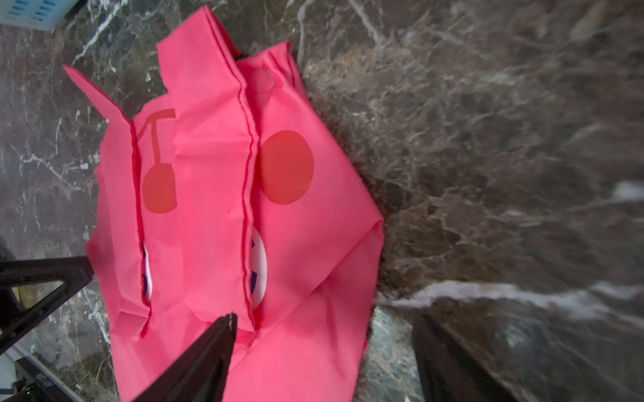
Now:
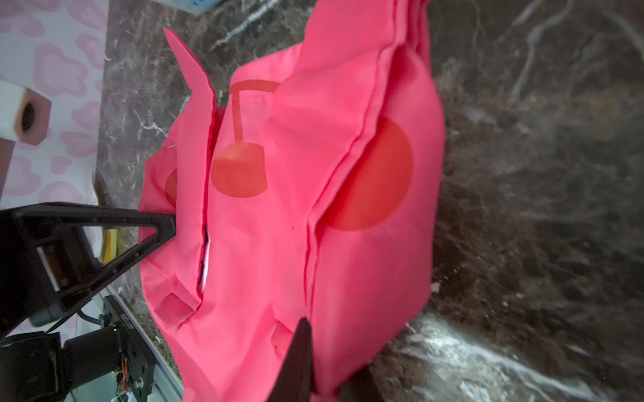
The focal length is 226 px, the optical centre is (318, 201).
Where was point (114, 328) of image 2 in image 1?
[27, 391]
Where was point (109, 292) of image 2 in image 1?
[21, 355]
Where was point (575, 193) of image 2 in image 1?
[347, 138]
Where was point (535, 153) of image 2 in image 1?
[319, 112]
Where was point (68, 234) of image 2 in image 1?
moved
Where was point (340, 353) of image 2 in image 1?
moved
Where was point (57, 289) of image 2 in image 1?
moved
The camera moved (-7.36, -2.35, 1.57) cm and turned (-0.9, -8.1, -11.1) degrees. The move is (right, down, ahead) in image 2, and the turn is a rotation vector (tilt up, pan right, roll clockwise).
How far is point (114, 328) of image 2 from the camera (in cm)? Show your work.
In image 1: (27, 391)
Lens distortion: small, but non-square pixels can throw off triangulation
Depth by eye ≈ 35.4 cm
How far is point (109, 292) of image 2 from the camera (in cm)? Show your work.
In image 1: (21, 355)
Lens distortion: small, but non-square pixels can throw off triangulation
Depth by eye ≈ 42.9 cm
